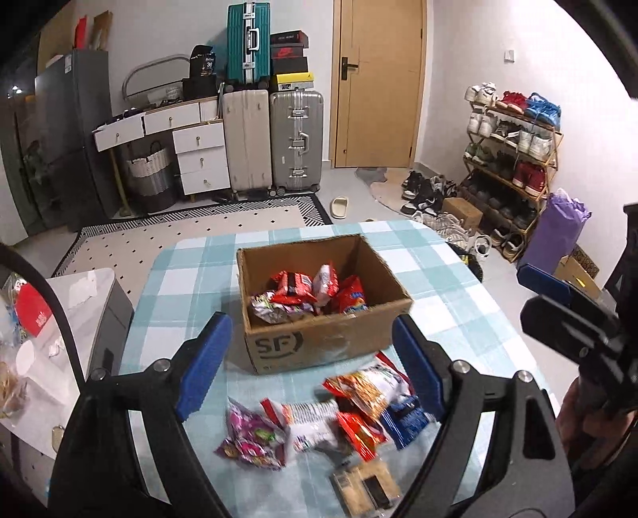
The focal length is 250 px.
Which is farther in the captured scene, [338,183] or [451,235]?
[338,183]

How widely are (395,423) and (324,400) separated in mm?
113

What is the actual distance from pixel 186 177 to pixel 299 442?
5.837ft

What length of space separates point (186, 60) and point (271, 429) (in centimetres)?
222.3

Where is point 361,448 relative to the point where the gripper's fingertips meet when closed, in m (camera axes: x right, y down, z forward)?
(0.061, 0.196, 0.087)

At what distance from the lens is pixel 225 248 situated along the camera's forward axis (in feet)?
1.96

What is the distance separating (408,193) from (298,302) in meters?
1.72

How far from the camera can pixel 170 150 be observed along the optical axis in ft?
5.02

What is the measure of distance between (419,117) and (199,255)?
2641 millimetres

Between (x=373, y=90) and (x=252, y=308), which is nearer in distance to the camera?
(x=252, y=308)

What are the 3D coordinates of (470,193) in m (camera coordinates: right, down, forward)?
(1.219, -0.453, 1.543)

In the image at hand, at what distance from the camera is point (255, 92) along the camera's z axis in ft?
4.30

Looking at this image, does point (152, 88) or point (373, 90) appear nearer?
point (152, 88)

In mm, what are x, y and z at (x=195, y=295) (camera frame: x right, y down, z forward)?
(-242, 89, 477)

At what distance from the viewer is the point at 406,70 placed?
1.84 m

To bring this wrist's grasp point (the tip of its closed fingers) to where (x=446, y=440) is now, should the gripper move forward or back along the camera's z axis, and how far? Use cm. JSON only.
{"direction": "back", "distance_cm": 8.7}

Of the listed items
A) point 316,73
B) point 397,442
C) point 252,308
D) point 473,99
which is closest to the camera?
point 397,442

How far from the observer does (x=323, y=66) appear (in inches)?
67.14

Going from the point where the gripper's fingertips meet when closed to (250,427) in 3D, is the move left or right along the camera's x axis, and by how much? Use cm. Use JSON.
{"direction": "left", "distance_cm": 7.8}

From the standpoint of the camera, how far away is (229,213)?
1592 mm

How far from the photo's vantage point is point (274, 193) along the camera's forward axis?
1804mm

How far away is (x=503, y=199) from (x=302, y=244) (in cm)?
169.3

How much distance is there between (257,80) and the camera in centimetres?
130.9

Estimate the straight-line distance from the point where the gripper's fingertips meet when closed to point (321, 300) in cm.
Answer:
27.6

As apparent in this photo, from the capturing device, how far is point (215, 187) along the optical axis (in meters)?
1.68

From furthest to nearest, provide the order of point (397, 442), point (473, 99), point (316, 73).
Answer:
point (316, 73) > point (473, 99) > point (397, 442)

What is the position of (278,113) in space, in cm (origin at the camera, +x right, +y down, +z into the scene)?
(-21.0, -92.4, 143.7)
